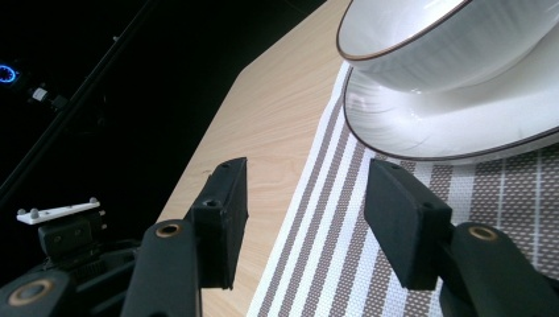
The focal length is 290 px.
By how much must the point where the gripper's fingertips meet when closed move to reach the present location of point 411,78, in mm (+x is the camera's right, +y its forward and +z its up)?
(54, 23, 44)

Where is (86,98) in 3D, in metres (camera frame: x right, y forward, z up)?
(-0.730, 1.078, 0.226)

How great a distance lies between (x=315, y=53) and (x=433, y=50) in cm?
31.8

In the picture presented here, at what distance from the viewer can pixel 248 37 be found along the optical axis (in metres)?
1.514

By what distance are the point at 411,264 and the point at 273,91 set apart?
1.412 feet

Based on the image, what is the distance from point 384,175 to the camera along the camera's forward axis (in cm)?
9.0

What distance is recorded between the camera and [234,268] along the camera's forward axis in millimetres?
82

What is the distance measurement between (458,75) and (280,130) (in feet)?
0.831

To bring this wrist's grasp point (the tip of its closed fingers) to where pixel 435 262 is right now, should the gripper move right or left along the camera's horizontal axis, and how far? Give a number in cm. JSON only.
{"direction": "right", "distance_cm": 3.0}

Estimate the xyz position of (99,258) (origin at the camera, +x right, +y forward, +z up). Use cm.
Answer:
(-19.9, 31.6, -11.1)

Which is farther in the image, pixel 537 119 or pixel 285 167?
pixel 285 167

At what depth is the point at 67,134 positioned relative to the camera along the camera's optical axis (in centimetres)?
106.1

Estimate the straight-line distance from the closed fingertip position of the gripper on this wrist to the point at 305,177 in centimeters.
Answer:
15.5

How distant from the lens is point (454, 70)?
12.5cm

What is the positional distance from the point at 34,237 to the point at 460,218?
1.284 metres

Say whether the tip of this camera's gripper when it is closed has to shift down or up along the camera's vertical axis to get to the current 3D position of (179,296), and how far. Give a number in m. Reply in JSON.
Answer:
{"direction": "down", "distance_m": 0.017}

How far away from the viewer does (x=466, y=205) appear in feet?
0.458

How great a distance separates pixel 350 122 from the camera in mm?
195

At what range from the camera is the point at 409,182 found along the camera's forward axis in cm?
8.2

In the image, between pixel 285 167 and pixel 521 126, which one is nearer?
pixel 521 126

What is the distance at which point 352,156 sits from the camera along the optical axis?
22.7 cm

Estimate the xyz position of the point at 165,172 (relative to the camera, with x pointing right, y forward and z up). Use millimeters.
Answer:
(-504, 1271, -63)

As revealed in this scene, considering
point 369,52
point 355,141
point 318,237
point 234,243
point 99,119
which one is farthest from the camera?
point 99,119

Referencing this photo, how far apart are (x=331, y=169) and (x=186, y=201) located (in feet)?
1.245

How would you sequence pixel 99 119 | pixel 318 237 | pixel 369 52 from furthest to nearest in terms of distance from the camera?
pixel 99 119 > pixel 318 237 > pixel 369 52

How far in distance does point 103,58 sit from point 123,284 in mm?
1312

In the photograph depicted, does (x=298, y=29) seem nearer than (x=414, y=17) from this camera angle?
No
